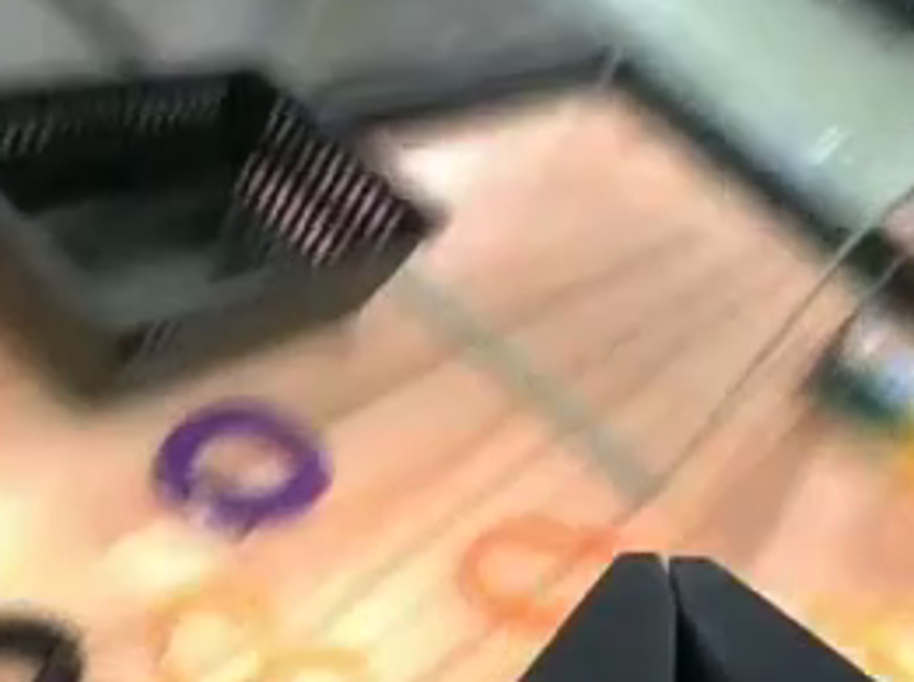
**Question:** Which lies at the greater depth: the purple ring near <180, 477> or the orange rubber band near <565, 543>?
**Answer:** It's the orange rubber band.

